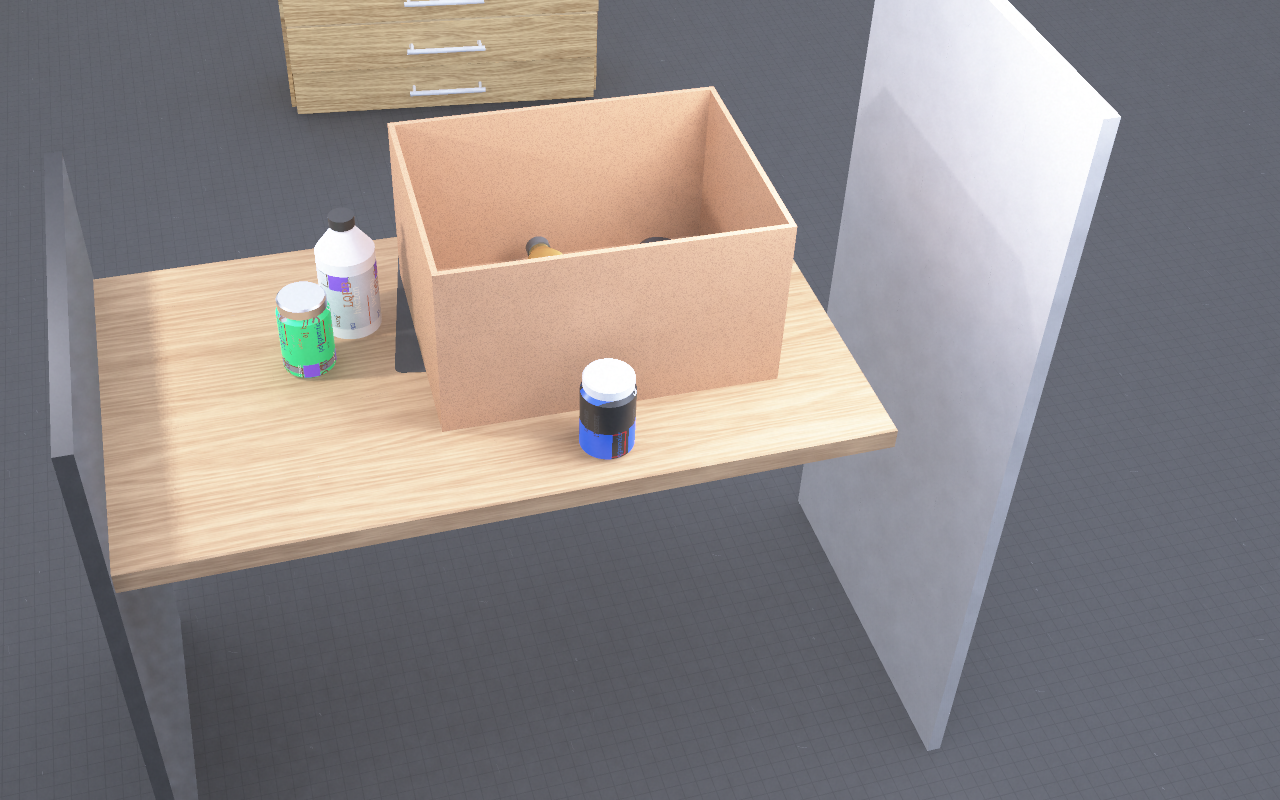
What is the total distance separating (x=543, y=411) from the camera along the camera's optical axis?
5.718ft

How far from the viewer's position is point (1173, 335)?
9.748ft

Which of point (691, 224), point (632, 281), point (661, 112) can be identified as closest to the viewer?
point (632, 281)

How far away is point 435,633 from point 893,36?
1.12 m

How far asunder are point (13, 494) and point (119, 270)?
2.012 ft

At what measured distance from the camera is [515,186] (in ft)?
6.19

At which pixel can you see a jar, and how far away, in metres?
(607, 409), 1.640 metres

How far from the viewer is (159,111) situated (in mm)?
3428

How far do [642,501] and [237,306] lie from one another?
91.4 cm

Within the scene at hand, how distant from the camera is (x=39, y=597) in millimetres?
2381

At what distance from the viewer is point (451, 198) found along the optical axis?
73.69 inches

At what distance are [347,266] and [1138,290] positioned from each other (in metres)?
1.87

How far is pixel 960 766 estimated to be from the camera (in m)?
2.21

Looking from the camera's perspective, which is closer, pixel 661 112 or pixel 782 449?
pixel 782 449

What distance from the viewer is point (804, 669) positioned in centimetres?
233.3

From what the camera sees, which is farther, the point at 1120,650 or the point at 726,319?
the point at 1120,650

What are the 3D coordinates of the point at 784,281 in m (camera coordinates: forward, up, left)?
(1.712, 0.132, -0.162)

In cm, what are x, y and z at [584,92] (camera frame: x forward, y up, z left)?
(351.2, 70.5, 12.7)
